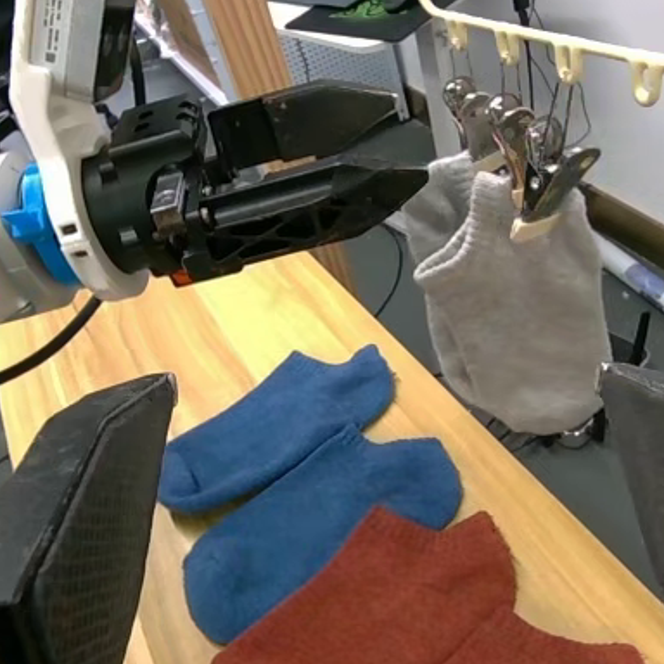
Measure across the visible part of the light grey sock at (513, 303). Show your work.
Actual span ≈ 8.7 cm
Endpoints: (436, 311), (601, 295)
Span in pixels = √((601 - 436)² + (311 - 295)²) = 166 px
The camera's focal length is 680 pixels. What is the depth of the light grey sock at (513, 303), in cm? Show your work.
Distance = focal length × actual span / span in pixels = 680 × 8.7 / 166 = 35.6 cm
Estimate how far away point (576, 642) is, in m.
0.316
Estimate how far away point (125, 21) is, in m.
0.233
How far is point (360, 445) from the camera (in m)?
0.433
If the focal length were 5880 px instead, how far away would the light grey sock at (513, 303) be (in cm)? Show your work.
Distance = focal length × actual span / span in pixels = 5880 × 8.7 / 166 = 308.2 cm
